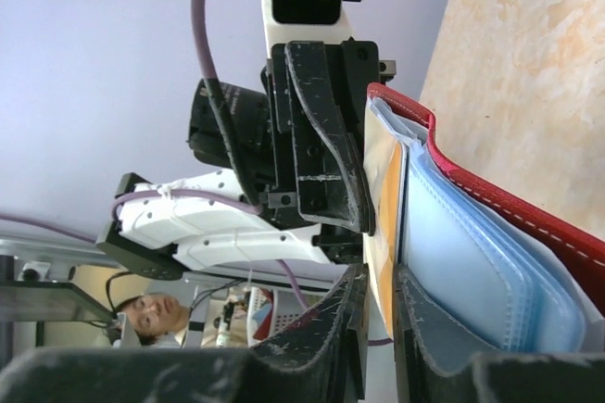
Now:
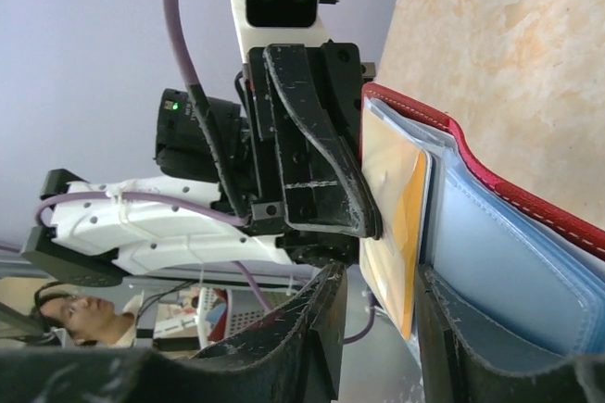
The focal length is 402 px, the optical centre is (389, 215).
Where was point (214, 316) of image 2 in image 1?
[260, 315]
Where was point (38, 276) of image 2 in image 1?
[111, 266]
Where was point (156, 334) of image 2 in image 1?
[206, 328]
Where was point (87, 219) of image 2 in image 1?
[145, 214]
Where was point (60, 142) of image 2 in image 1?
[134, 144]
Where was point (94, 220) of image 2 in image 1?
[149, 215]
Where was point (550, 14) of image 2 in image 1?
[594, 10]
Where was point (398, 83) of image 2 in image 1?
[444, 91]
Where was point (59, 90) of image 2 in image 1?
[136, 98]
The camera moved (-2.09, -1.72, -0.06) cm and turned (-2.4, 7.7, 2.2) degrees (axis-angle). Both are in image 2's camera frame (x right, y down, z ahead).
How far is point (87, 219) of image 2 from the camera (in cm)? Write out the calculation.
Same point in image 1: (145, 214)
Lens distortion: small
Corrected for the turn = (145, 214) rotated by (2.4, -7.7, -2.2) degrees = (64, 208)
Parallax in x = 64 - 87 = -23 px
Pixels from centre = 64 - 389 = -325 px
Depth = (focal length × move right - pixels from centre × move ahead) / parallax = (402 × (-2.09) - (-325) × (-0.06)) / (-23) = (-840.18 - 19.5) / (-23) = -859.68 / (-23) = 37.4 cm
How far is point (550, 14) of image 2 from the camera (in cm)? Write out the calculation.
Same point in image 1: (594, 10)
Lens distortion: small
Corrected for the turn = (594, 10) rotated by (2.4, -7.7, -2.2) degrees = (526, -6)
Parallax in x = 526 - 550 = -24 px
Pixels from centre = 526 - 389 = 137 px
Depth = (focal length × move right - pixels from centre × move ahead) / parallax = (402 × (-2.09) - 137 × (-0.06)) / (-24) = (-840.18 - (-8.22)) / (-24) = -831.96 / (-24) = 34.7 cm
